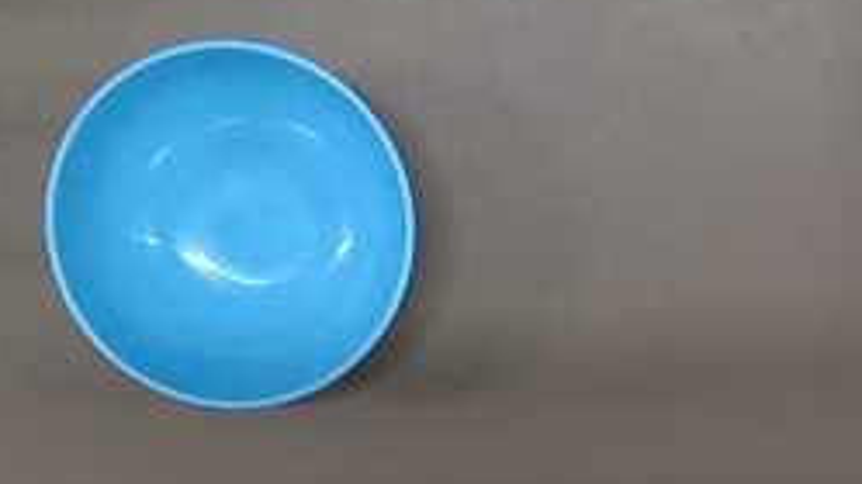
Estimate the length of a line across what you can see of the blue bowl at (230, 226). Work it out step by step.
Real size ≈ 13.5 cm
Opposite edges: (230, 43), (230, 409)
Size in pixels = 409 − 43 = 366 px
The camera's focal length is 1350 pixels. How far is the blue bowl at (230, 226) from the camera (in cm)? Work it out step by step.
Distance from the camera = focal length × real size / size in pixels = 1350 × 13.5 / 366 = 49.8 cm
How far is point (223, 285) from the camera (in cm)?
53.2
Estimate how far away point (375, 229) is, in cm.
52.0
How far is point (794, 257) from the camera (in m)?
0.54
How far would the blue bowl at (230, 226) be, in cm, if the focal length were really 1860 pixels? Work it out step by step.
Distance from the camera = focal length × real size / size in pixels = 1860 × 13.5 / 366 = 68.6 cm
